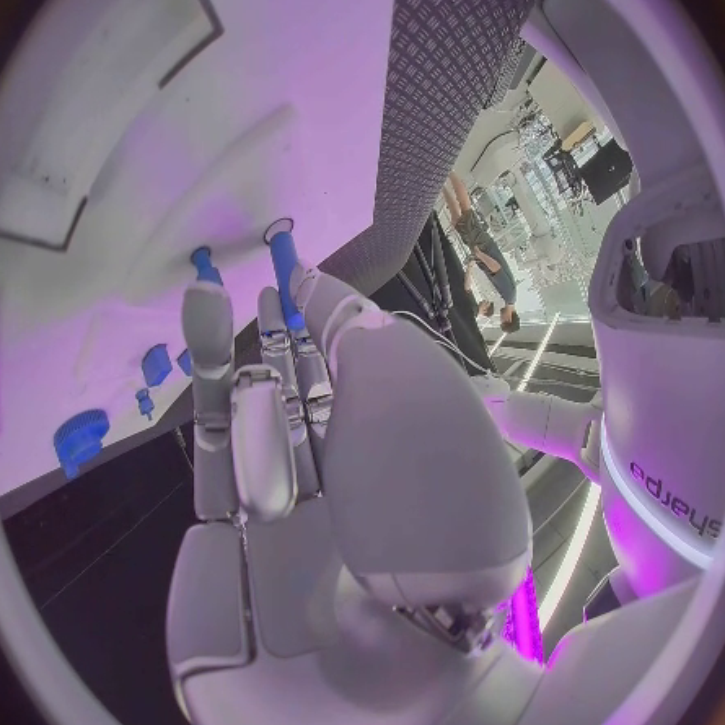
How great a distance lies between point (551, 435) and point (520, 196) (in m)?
3.175

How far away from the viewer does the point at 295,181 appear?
104 mm

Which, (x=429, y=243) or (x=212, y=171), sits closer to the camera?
(x=212, y=171)

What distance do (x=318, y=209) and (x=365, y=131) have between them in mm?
56

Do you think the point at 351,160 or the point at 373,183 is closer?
the point at 351,160

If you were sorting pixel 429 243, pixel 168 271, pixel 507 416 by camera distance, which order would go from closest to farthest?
pixel 168 271, pixel 507 416, pixel 429 243

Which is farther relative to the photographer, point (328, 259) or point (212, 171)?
point (328, 259)

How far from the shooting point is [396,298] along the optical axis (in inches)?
27.06

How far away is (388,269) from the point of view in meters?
0.498

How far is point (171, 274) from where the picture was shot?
8.7 centimetres

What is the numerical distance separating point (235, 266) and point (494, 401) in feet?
1.526

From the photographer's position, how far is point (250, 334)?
0.265 m

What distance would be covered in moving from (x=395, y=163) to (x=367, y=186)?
2.9cm

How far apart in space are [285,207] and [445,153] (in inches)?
6.37

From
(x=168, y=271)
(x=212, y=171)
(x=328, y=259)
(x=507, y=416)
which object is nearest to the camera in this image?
(x=212, y=171)

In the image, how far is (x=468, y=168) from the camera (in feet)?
7.174

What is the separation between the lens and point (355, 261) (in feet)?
1.001

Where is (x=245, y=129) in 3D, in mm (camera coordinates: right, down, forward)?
(-45, -72, 59)

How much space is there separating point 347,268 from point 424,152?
0.580ft

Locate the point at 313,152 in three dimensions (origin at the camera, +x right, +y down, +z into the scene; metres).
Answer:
(-0.025, -0.089, 0.094)

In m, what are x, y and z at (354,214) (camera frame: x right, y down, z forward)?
(-0.007, -0.108, 0.184)

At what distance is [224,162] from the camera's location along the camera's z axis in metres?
0.063

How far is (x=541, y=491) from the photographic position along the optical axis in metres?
2.406
